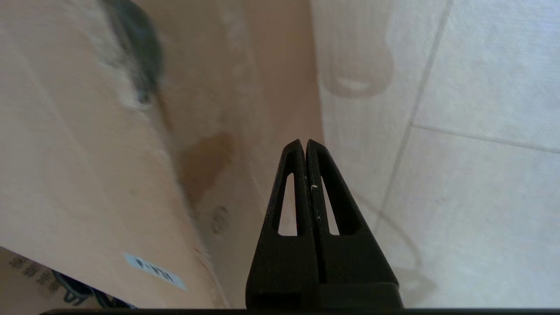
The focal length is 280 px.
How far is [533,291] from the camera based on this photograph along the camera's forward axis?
0.246 metres

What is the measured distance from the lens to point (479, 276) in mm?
262

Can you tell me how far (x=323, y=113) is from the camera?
230 millimetres

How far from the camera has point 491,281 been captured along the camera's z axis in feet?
0.850

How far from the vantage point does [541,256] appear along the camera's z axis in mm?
218
